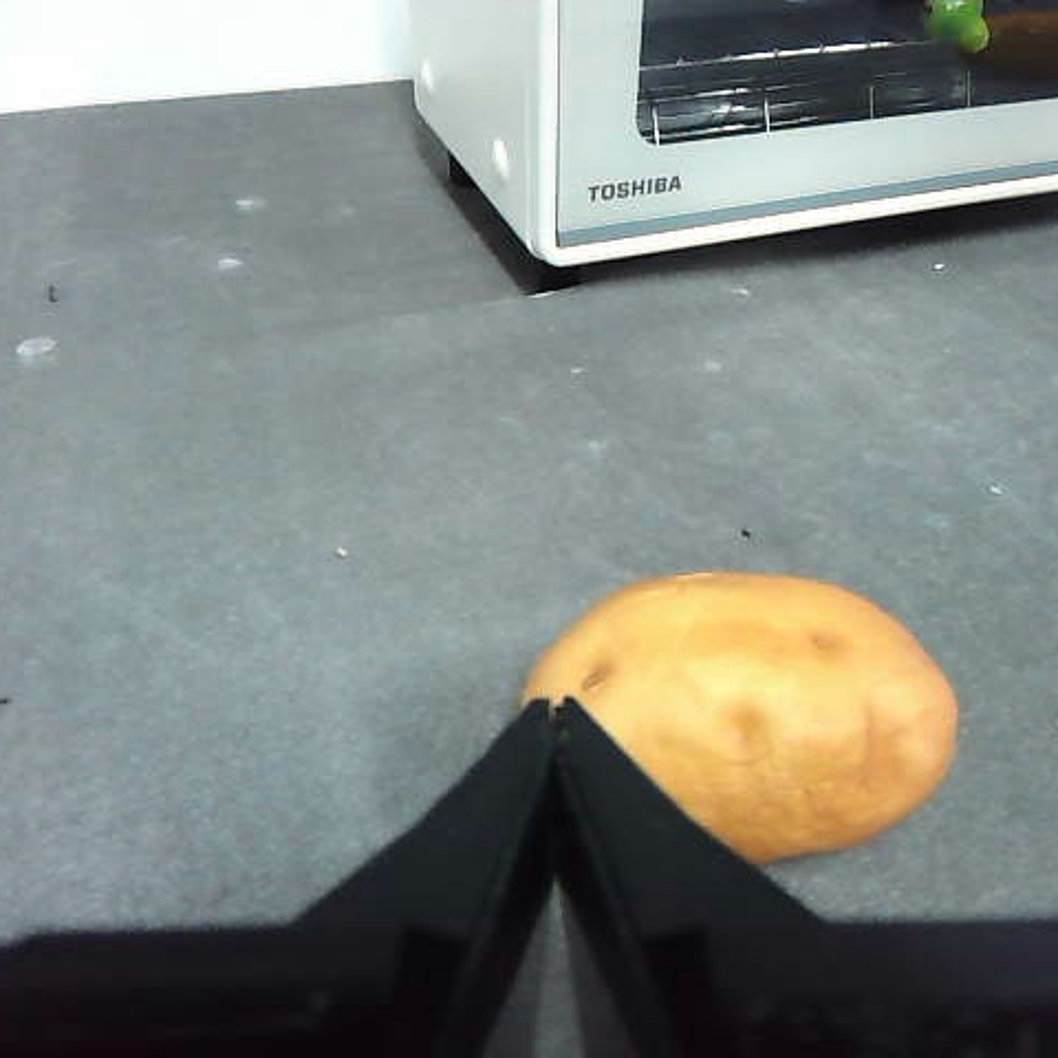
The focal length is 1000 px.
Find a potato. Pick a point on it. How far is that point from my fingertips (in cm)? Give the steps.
Where the fingertips would meet: at (559, 770), depth ~ 12.3 cm
Potato: at (757, 710), depth ~ 19.4 cm
Ahead = object depth - fingertip depth = 19.4 - 12.3 = 7.1 cm
Right of the fingertips ~ 3.9 cm
Down from the fingertips ~ 0.5 cm
Straight-line distance = sqrt(ahead**2 + right**2 + down**2) = sqrt(7.1**2 + 3.9**2 + 0.5**2) = 8.1 cm
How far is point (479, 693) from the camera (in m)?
0.269
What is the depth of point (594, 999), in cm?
9.6
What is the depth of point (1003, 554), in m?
0.314
